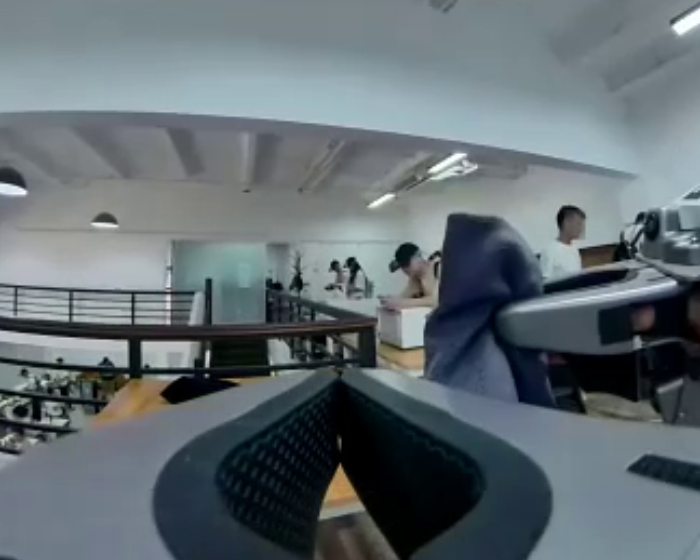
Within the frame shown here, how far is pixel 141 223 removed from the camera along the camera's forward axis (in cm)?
536.0

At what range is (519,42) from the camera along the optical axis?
91.92 inches

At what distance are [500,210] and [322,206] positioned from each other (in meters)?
3.438

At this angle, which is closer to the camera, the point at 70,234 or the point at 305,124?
the point at 305,124

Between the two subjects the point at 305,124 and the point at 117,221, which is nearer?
the point at 305,124

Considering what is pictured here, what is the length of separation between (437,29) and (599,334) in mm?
2801

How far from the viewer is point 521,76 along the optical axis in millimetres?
2322

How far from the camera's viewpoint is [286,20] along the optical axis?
5.496 feet

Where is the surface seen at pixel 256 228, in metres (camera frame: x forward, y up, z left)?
(6.093, 0.973, 1.821)

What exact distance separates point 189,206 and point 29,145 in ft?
9.808

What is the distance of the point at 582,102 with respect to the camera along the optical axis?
2590 mm

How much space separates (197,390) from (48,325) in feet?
3.092

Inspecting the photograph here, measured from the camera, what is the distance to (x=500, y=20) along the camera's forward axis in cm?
224.2

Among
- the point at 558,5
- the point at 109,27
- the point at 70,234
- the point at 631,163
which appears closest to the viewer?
the point at 109,27

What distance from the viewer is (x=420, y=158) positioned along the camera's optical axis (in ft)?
16.965

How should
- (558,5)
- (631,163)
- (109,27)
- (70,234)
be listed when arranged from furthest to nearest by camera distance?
1. (70,234)
2. (631,163)
3. (558,5)
4. (109,27)

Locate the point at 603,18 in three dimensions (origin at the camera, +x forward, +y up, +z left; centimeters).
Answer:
(196.9, 224.5, -243.0)

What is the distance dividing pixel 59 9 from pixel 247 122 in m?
1.562

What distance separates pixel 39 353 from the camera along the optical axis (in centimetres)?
416.8

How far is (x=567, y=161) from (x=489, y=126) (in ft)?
3.031

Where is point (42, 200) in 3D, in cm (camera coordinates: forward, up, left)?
(460.1, 123.6, 586.5)

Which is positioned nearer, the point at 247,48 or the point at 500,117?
the point at 247,48

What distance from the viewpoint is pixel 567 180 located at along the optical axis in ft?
12.788
